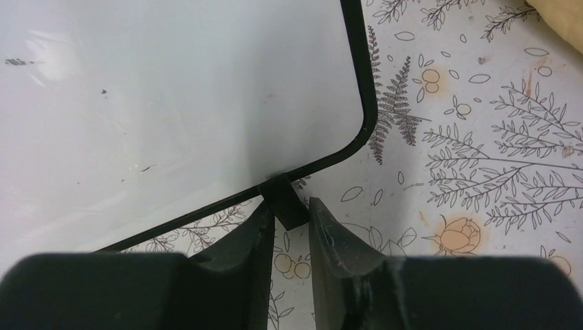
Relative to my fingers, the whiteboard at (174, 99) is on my left.
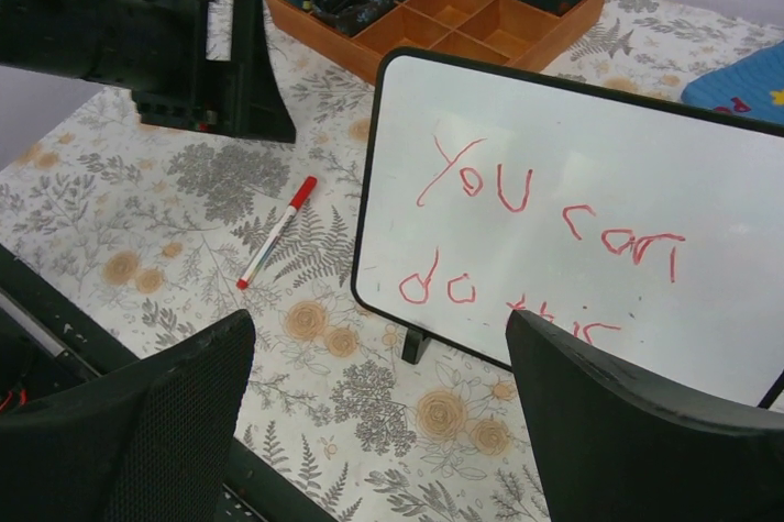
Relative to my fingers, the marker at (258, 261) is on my left.
